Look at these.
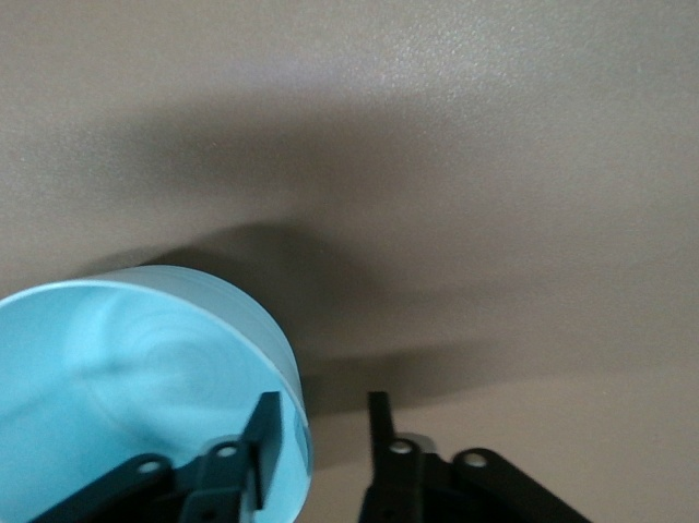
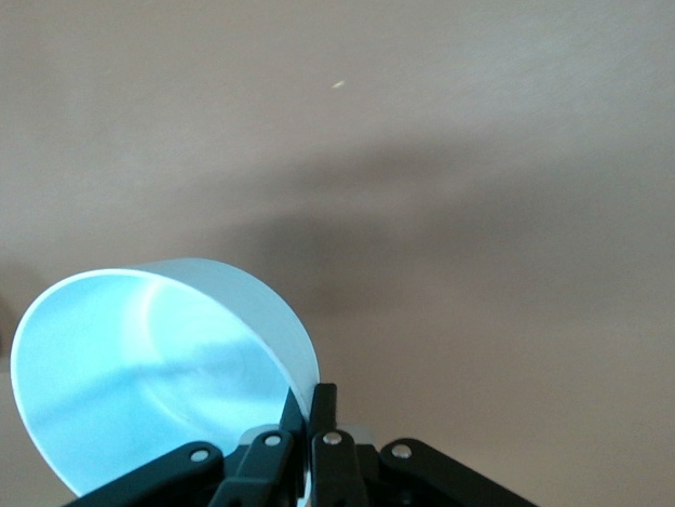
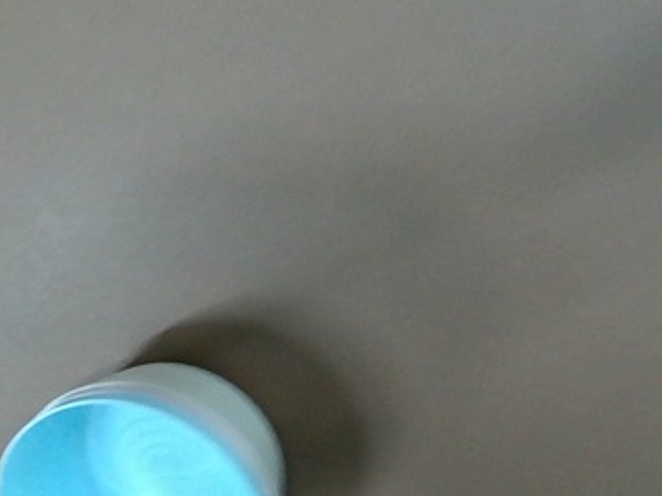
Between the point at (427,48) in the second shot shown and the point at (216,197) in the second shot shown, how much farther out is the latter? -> It's 8.3 centimeters farther away.
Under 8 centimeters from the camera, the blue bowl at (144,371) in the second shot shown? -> Nope.
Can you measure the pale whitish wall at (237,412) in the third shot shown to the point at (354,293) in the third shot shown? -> Close to 6.8 centimeters.
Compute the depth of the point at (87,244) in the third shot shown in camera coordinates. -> Estimated at 33.9 centimeters.
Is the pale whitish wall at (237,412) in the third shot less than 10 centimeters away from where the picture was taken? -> Nope.
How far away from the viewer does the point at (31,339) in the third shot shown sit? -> That's 35.8 centimeters.
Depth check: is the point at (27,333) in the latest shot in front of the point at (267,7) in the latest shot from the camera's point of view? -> Nope.
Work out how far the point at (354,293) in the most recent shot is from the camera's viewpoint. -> I'd say 32.7 centimeters.
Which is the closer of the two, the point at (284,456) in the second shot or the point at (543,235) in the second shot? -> The point at (284,456) in the second shot, it seems.
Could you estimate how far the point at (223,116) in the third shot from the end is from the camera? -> Estimated at 14.3 centimeters.
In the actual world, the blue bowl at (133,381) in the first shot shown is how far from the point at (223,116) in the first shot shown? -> 11.8 centimeters
